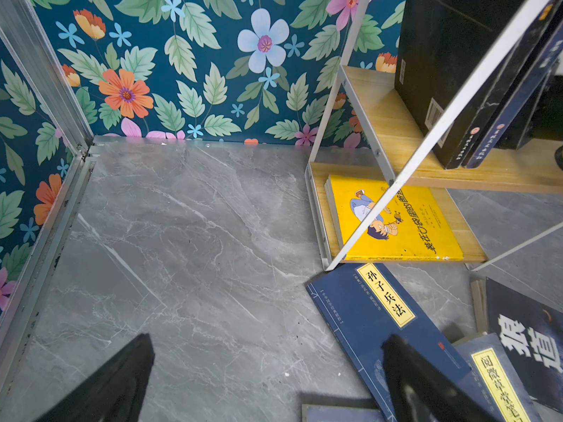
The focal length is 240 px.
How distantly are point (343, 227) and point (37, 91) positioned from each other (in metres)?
0.54

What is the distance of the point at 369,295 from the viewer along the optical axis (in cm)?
36.3

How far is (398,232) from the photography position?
404mm

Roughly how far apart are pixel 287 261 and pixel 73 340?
0.950 feet

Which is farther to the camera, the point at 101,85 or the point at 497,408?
the point at 101,85

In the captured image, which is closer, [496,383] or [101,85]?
[496,383]

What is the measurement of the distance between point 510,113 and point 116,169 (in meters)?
0.54

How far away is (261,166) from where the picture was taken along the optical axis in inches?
19.55

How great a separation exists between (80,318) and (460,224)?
62.0cm

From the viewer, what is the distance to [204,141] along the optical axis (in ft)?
1.67

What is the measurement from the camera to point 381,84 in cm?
32.3

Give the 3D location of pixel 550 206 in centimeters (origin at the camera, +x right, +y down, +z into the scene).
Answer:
(68.6, -1.0, 63.3)

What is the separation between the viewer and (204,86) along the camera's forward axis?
1.444ft

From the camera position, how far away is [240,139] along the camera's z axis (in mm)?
529

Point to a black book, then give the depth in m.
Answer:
(434,65), 0.230 m

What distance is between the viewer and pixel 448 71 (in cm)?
21.2

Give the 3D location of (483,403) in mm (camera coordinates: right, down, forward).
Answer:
(264, 236, 319)
